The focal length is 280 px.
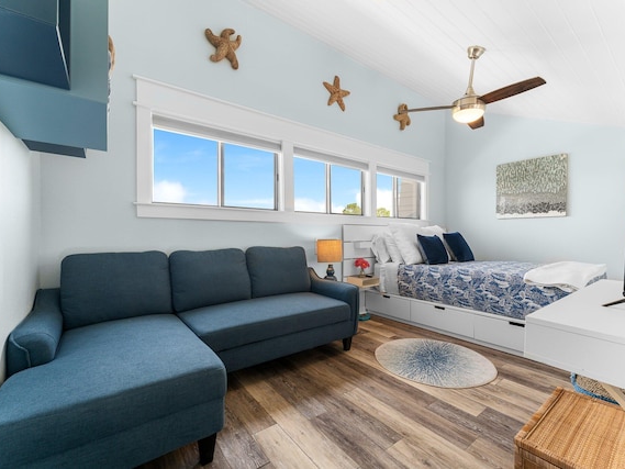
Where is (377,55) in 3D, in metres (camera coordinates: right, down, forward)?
(0.81, -2.21, 3.48)

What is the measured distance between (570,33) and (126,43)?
3309 millimetres

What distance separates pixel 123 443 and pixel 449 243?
3.80 metres

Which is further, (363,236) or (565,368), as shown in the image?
(363,236)

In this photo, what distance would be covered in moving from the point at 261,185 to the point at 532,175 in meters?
3.72

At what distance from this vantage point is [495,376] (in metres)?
2.07

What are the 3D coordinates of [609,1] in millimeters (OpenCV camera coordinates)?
(1722, -1350, 1607)

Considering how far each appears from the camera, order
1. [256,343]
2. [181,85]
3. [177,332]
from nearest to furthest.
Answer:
[177,332]
[256,343]
[181,85]

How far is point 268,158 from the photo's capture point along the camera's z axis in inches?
123

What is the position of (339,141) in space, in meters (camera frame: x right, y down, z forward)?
(0.35, -1.17, 3.54)

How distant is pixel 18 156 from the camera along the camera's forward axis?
1395mm

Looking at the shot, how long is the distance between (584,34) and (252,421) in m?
3.34

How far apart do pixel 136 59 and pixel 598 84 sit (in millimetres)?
4002

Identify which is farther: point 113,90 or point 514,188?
point 514,188

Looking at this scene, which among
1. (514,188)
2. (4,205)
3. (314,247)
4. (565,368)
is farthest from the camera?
(514,188)

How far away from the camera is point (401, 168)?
429 cm

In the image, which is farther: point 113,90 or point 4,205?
point 113,90

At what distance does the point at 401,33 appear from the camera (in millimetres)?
2877

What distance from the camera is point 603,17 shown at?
5.70 feet

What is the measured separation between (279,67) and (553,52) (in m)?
2.48

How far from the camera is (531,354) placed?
80cm

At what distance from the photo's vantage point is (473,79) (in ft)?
10.6

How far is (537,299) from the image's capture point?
7.69 ft
